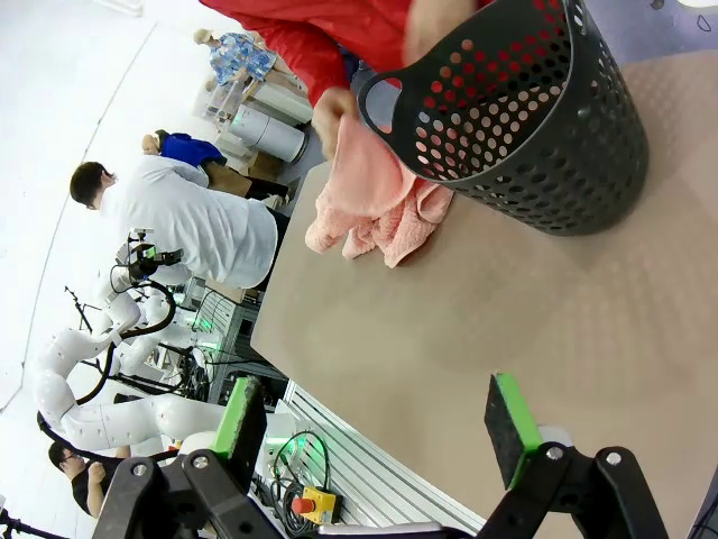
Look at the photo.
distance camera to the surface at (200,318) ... 2.66 meters
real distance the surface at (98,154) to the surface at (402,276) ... 3.68 meters
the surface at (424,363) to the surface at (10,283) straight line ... 3.94 meters
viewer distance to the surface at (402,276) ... 0.69 meters
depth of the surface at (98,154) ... 3.11 meters
